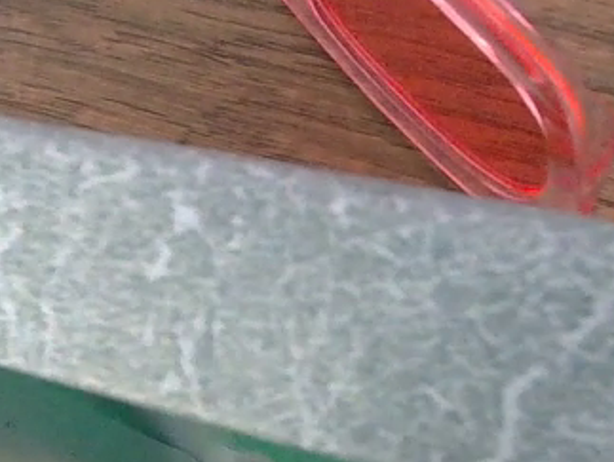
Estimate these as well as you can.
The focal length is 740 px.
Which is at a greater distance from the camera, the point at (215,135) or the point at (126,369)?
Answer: Between the point at (215,135) and the point at (126,369), the one lying at greater depth is the point at (215,135).
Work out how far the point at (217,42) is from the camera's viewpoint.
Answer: The camera sees the point at (217,42) at a depth of 5.4 in.
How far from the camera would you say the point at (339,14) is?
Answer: The depth at the point at (339,14) is 5.2 in.
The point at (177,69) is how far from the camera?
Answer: From where the picture was taken, the point at (177,69) is about 5.4 in away.
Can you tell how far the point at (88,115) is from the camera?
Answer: The distance between the lens and the point at (88,115) is 5.5 in.
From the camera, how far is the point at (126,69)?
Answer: From where the picture was taken, the point at (126,69) is about 5.5 in away.
